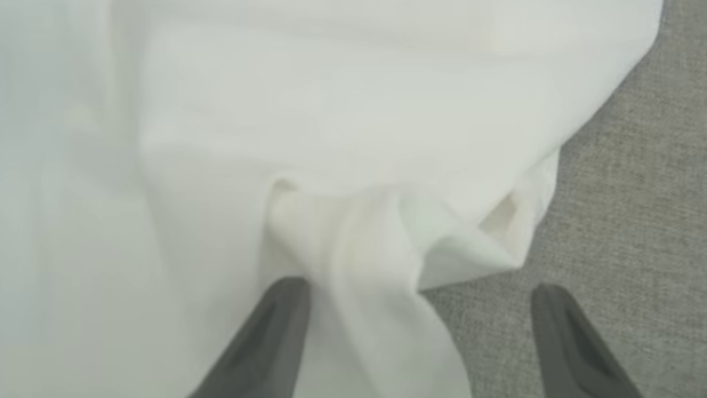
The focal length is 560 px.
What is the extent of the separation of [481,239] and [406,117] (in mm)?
39

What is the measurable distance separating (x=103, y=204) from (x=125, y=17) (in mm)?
52

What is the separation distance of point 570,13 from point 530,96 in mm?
34

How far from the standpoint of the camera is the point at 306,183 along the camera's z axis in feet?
0.433

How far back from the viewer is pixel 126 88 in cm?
15.9

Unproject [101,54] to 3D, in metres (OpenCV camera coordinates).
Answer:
(-0.069, -0.040, 0.163)

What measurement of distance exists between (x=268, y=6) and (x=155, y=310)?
0.301ft

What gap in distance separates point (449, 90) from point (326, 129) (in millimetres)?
34

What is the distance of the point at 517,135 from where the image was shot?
145 millimetres

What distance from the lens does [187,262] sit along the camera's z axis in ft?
0.463

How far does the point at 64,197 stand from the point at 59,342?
0.127ft

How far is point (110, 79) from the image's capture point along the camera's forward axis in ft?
0.532

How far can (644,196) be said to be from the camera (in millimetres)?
155

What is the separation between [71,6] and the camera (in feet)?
0.547

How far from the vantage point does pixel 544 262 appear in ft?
0.484

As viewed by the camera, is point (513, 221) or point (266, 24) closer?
point (513, 221)

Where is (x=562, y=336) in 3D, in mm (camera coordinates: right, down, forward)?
(34, 22, 87)

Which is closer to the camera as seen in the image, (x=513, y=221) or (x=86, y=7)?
(x=513, y=221)

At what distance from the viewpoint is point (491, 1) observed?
0.163m

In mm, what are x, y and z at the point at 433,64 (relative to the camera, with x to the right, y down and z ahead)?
(22, -35, 151)

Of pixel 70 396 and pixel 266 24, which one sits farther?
pixel 266 24
